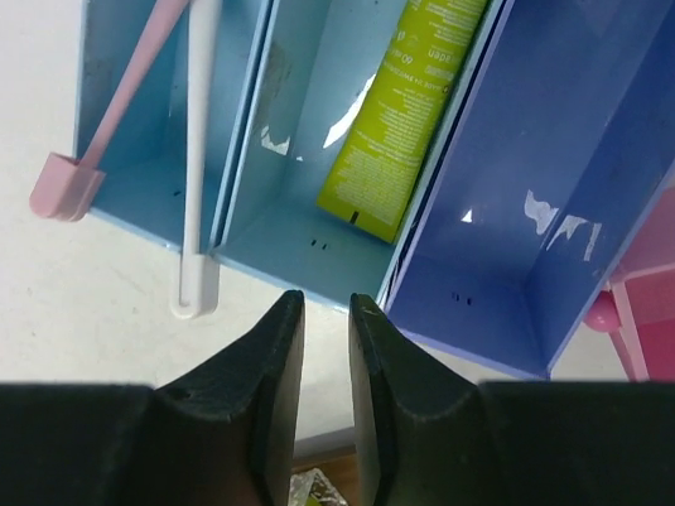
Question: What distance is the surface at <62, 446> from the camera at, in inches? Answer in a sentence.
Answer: Along the camera's viewing axis, the surface at <62, 446> is 1.2 inches out.

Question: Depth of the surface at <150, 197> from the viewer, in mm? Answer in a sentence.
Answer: The surface at <150, 197> lies at roughly 235 millimetres from the camera.

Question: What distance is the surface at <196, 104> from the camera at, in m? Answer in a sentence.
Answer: Along the camera's viewing axis, the surface at <196, 104> is 0.214 metres out.

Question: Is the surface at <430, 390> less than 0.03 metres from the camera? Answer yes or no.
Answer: No

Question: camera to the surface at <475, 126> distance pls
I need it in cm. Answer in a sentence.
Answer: The z-distance from the camera to the surface at <475, 126> is 23.8 centimetres.

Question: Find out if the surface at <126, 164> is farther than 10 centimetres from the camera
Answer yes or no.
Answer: Yes

